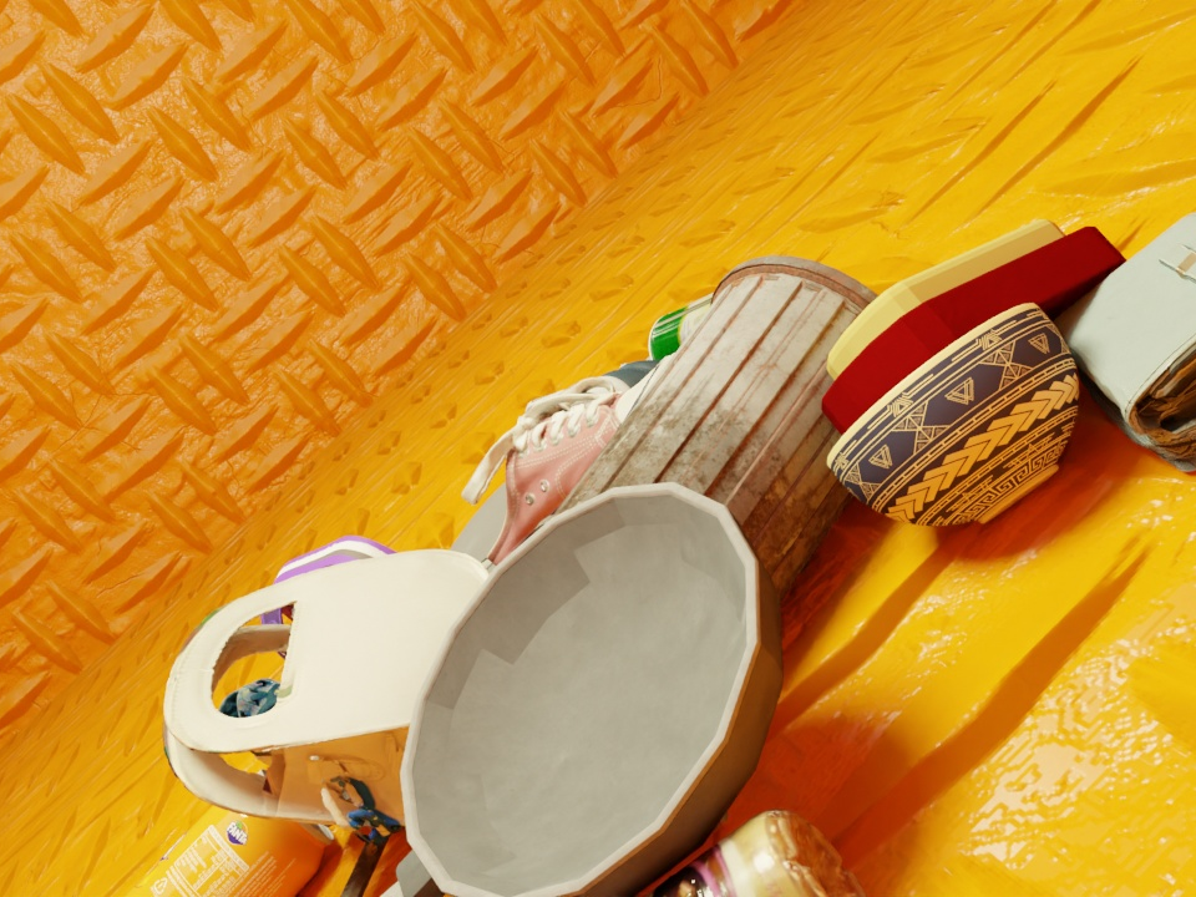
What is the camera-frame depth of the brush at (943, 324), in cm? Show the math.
Opposite edges: (822, 401), (1112, 244)
Actual span across the view ≈ 15.8 cm
Span in pixels = √((1112 - 822)² + (401 - 244)²) = 330 px
Focal length ≈ 1140 px
Distance = focal length × actual span / span in pixels = 1140 × 15.8 / 330 = 54.6 cm
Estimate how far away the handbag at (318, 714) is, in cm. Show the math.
Opposite edges: (176, 776), (488, 569)
Actual span across the view ≈ 22.6 cm
Span in pixels = √((488 - 176)² + (776 - 569)²) = 374 px
Distance = focal length × actual span / span in pixels = 1140 × 22.6 / 374 = 68.9 cm
